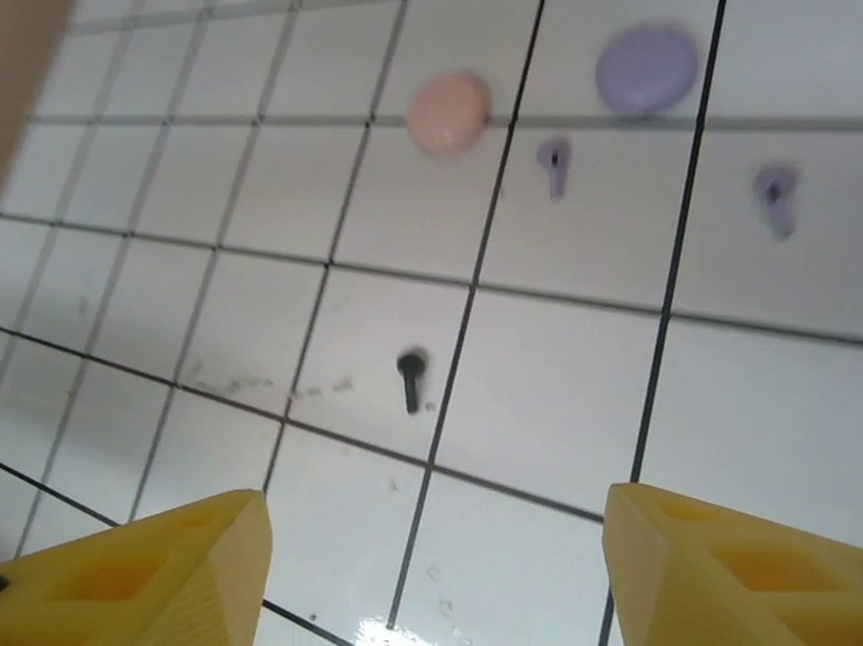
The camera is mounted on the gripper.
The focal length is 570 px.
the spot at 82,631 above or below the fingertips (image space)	below
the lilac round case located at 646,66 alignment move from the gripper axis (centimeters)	11.0 right / 5.4 up
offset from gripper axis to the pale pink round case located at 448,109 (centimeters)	1.2 right / 2.8 up
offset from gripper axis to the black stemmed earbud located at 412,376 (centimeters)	0.8 left / 9.9 down
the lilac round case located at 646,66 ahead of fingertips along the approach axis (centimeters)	24.3
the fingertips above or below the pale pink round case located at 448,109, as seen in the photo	below
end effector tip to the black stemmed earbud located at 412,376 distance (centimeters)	21.6
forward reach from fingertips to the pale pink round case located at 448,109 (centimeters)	27.9
